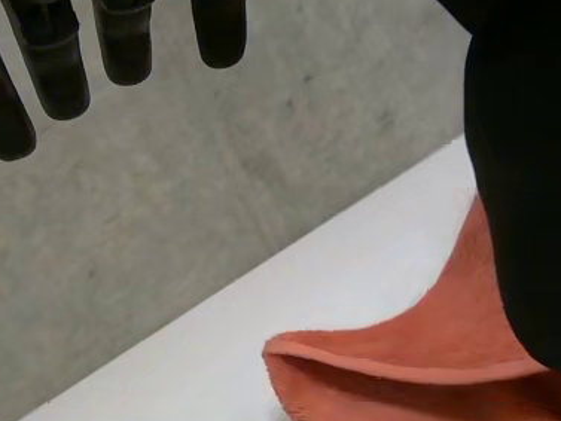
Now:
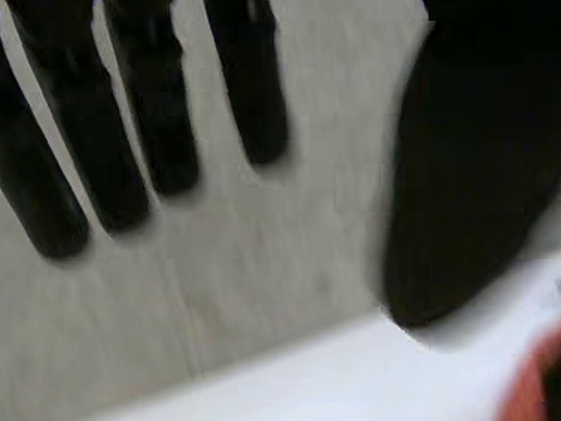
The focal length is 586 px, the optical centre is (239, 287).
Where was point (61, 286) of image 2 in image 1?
[111, 179]
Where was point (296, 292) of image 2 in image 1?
[359, 132]
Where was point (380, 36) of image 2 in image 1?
out of view
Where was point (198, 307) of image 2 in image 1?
[259, 171]
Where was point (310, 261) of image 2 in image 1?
[367, 94]
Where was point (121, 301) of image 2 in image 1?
[177, 182]
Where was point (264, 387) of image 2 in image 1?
[351, 235]
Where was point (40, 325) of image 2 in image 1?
[101, 225]
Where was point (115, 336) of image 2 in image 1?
[180, 221]
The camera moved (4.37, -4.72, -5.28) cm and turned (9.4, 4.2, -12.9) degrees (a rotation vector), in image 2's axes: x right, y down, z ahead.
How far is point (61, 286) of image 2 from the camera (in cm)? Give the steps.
In image 1: (111, 179)
Lens distortion: small
Without the rotation = (111, 179) rotated by (-9.4, -4.2, 12.9) degrees = (85, 244)
Shift in y = 244 - 286 = -42 px
Pixels from centre = 244 - 287 = -43 px
Depth = (focal length · move down - pixels from centre · move ahead) / shift = (586 · (-4.72) - (-43) · (-5.28)) / (-42) = (-2765.92 - 227.04) / (-42) = -2992.96 / (-42) = 71.3 cm
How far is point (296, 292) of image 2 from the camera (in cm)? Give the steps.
In image 1: (359, 132)
Lens distortion: small
Without the rotation = (359, 132) rotated by (-9.4, -4.2, 12.9) degrees = (332, 257)
Shift in x = 332 - 296 = 36 px
Pixels from centre = 332 - 239 = 93 px
Depth = (focal length · move right - pixels from centre · move ahead) / shift = (586 · 4.37 - 93 · (-5.28)) / 36 = (2560.82 - (-491.04)) / 36 = 3051.86 / 36 = 84.8 cm
